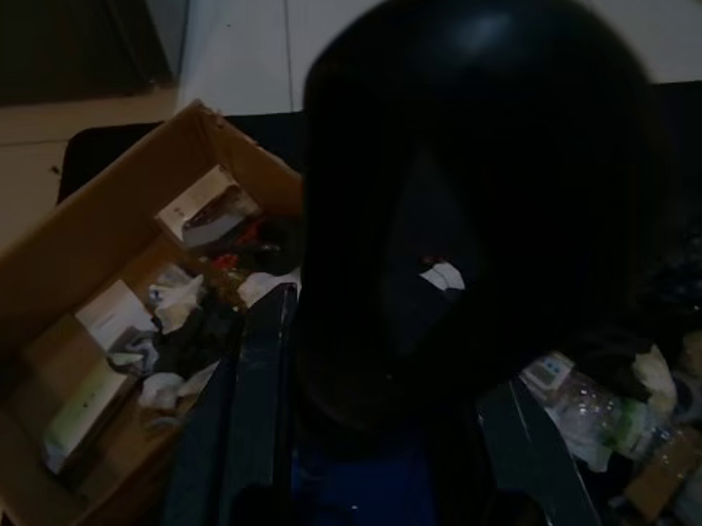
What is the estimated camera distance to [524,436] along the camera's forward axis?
7.2 cm

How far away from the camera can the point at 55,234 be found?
0.55 m

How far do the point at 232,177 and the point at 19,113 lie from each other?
1.220ft

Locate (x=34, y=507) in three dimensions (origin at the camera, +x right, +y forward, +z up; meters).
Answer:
(-0.253, 0.449, -0.196)

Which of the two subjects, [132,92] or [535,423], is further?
[132,92]

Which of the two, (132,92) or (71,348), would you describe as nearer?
(71,348)

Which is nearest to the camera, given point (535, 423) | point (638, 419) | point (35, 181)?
point (535, 423)

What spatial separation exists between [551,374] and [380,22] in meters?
0.58

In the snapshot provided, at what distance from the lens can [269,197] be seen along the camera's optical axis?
0.65m

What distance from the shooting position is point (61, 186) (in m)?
0.71

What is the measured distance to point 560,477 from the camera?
69mm

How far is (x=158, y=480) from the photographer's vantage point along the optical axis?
1.670 ft

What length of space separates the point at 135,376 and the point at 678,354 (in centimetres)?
54.9

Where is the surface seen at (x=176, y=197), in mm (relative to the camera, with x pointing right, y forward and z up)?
(-205, 658, 76)

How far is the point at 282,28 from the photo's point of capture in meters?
0.84

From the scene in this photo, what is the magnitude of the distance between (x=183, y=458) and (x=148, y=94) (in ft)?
2.69

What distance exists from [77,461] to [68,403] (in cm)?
5.7

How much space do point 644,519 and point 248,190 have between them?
1.681 ft

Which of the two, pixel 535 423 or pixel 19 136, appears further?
pixel 19 136

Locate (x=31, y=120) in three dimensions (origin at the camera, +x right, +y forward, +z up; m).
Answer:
(-0.457, 0.781, 0.203)

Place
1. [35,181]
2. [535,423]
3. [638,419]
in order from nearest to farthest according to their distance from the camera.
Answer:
1. [535,423]
2. [638,419]
3. [35,181]

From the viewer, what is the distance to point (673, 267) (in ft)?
1.90

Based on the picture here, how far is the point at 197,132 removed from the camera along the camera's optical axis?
0.62 meters
